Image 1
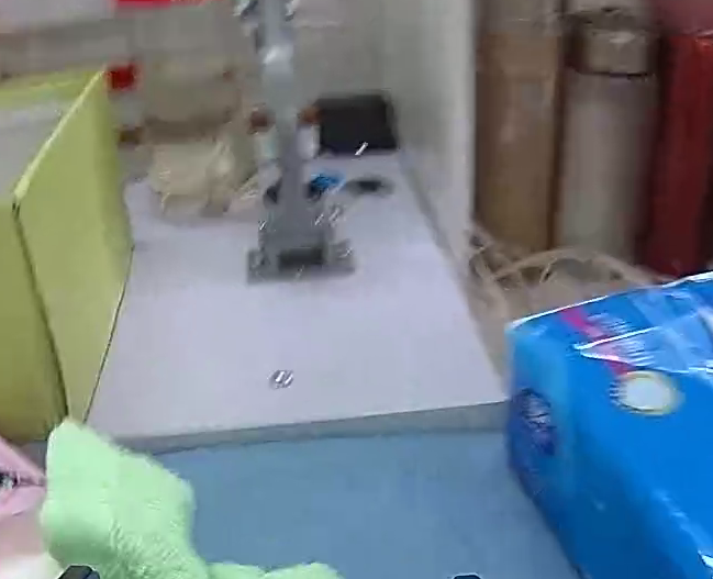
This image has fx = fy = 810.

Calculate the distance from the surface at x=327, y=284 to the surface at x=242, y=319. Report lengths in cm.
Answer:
4.2
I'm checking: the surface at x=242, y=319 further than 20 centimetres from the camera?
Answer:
Yes.
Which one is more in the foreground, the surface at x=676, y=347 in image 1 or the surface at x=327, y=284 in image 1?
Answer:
surface at x=676, y=347 in image 1
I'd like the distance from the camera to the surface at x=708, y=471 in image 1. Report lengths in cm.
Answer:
18.2
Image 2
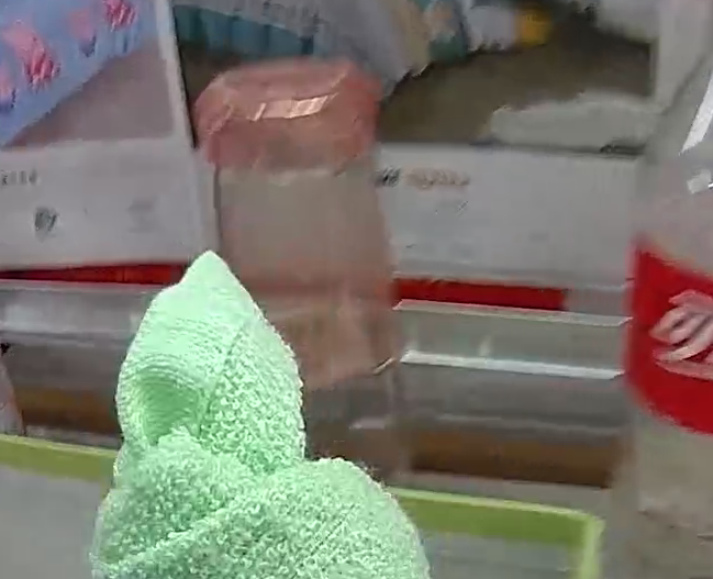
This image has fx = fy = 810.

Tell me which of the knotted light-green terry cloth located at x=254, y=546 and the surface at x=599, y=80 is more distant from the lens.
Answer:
surface at x=599, y=80
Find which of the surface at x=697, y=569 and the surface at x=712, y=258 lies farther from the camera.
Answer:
surface at x=697, y=569
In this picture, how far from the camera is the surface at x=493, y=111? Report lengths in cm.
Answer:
31.9
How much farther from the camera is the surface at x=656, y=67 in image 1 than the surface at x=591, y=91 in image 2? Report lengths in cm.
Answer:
20.3
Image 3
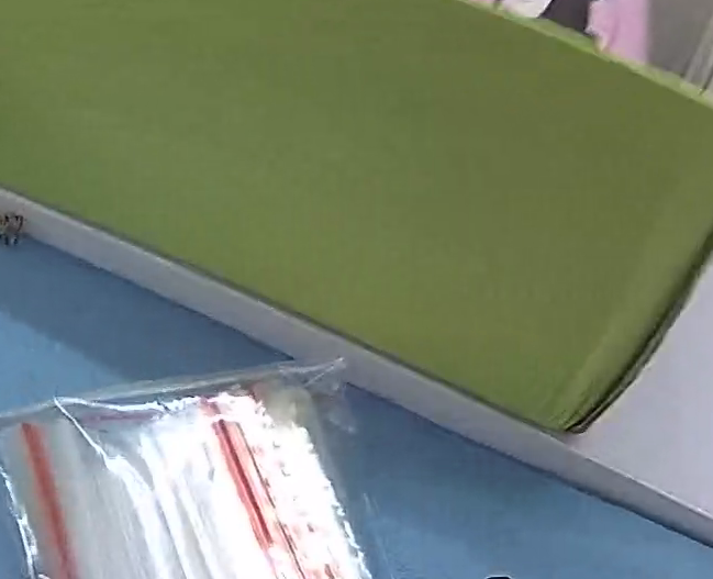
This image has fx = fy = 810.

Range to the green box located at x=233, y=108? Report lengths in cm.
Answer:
14.5
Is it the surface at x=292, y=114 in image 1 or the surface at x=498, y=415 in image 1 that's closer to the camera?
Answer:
surface at x=498, y=415 in image 1
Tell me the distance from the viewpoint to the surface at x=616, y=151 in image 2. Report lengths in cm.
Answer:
31.6
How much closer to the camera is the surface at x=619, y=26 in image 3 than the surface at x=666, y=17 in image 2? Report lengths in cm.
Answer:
12.1
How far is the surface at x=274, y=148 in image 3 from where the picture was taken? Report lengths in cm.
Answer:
14.8
